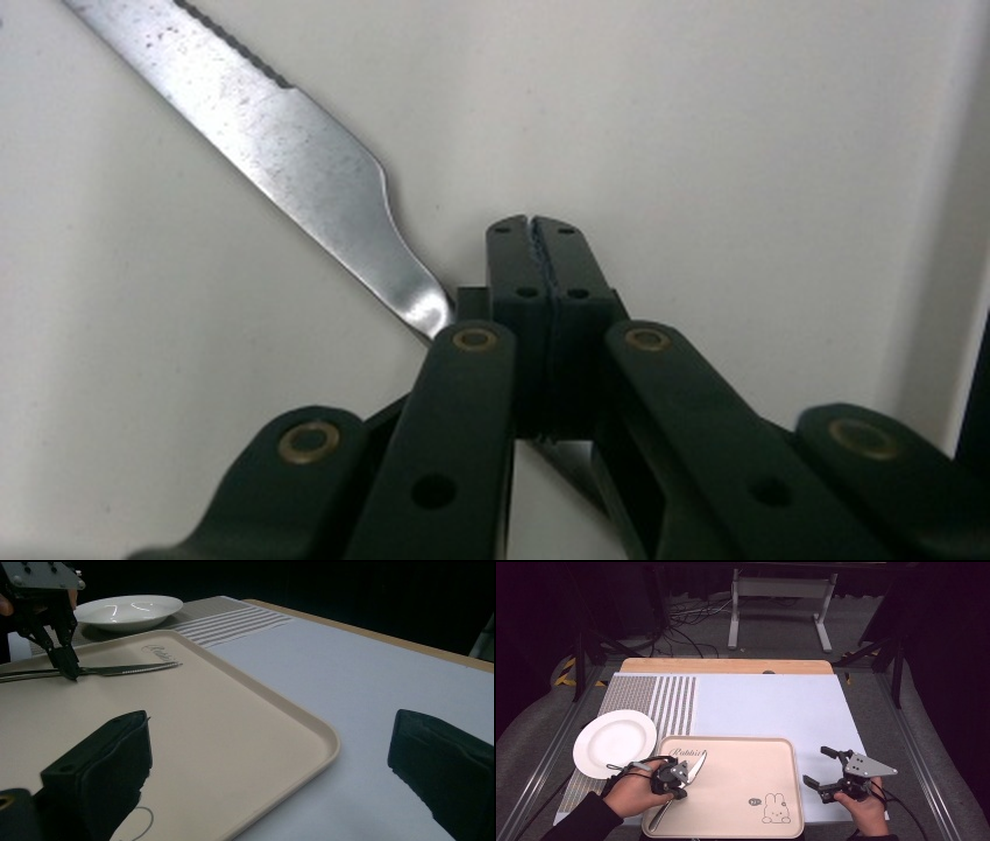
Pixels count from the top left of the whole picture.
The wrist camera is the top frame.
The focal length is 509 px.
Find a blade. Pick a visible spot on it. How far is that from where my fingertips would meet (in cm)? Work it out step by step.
Where the fingertips would meet: at (540, 288), depth ≈ 11.2 cm
Blade: at (281, 141), depth ≈ 10.5 cm
Ahead = object depth − fingertip depth = 10.5 − 11.2 = -0.7 cm
Right of the fingertips ≈ -5.4 cm
Down from the fingertips ≈ -3.1 cm
Total distance = √(ahead² + right² + down²) = √((-0.7)² + (-5.4)² + (-3.1)²) = 6.3 cm
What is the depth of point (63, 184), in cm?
10.2
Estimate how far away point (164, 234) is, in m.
0.10
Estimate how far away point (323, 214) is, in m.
0.11
